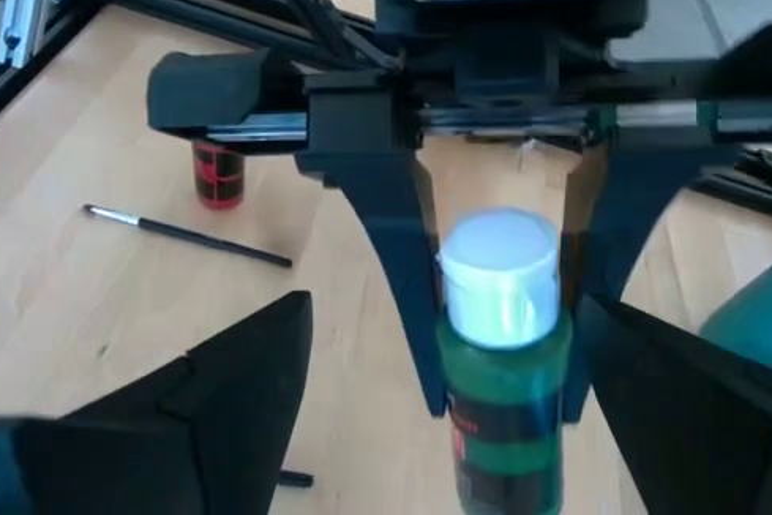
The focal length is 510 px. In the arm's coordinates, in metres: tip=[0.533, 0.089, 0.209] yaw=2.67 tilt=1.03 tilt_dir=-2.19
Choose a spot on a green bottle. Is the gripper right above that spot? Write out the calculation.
Green bottle: at (502, 365)
Spot straight below the gripper: (445, 325)
Offset right in the picture ≈ 0.013 m
Offset up in the picture ≈ -0.007 m
Picture right, in the arm's axes = (cos(yaw), sin(yaw)) = (cos(2.67), sin(2.67)) = (-0.891, 0.454)
Picture up, in the arm's axes = (-sin(yaw), cos(yaw)) = (-0.454, -0.891)
Move = offset right · picture right + offset up · picture up = 0.013 · (-0.891, 0.454) + (-0.007) · (-0.454, -0.891) = (-0.008, 0.012) m
New position = tip + move = (0.533, 0.089) + (-0.008, 0.012) = (0.525, 0.101) m
Distance to move = √((-0.008)² + 0.012²) = 0.014 m
Lined up (within 0.02 m)? 0.014 < 0.02, so yes
